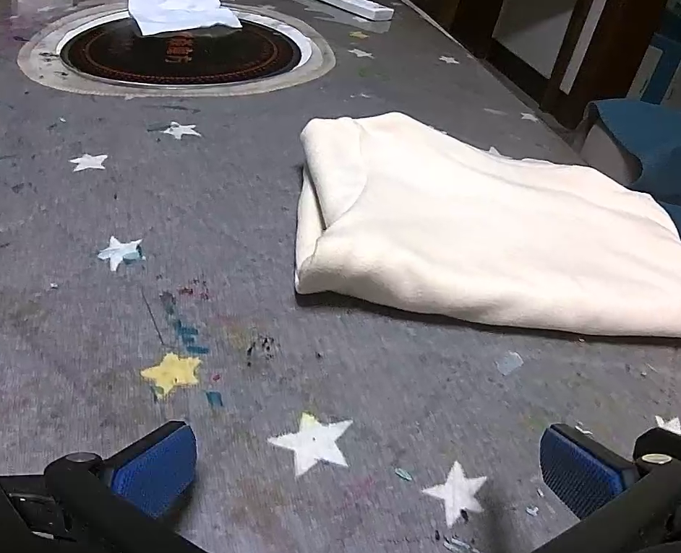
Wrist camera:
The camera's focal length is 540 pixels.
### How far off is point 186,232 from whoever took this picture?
26.0 centimetres

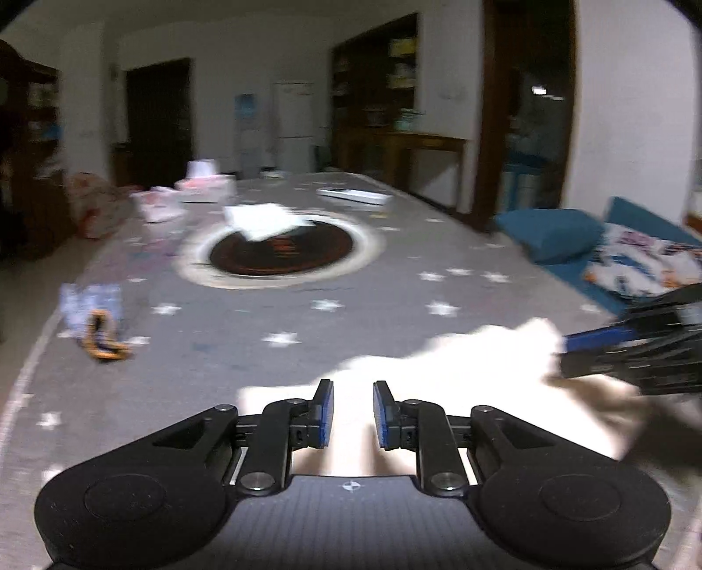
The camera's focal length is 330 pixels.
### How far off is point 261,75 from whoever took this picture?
366.7 centimetres

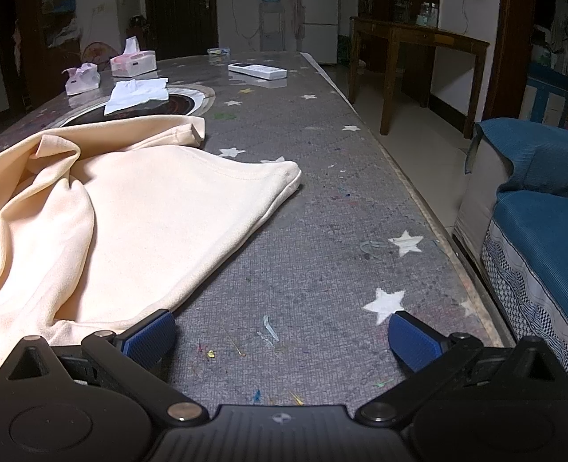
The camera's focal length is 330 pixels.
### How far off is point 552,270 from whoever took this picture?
61.8 centimetres

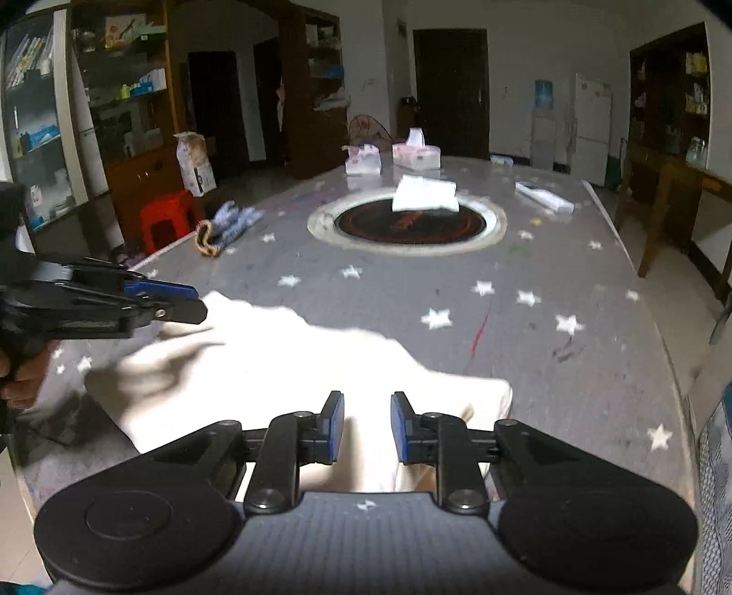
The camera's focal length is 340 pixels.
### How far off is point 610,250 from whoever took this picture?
39.7 centimetres

